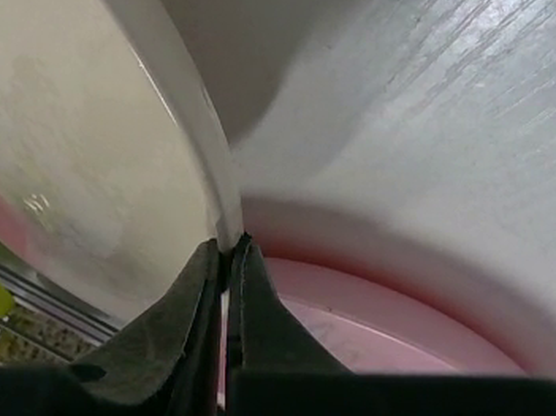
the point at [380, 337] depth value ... 20.6 centimeters
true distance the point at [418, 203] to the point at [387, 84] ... 4.8 centimeters
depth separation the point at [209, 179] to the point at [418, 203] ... 5.5 centimeters
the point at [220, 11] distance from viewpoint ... 15.3 centimeters
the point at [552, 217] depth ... 16.9 centimeters
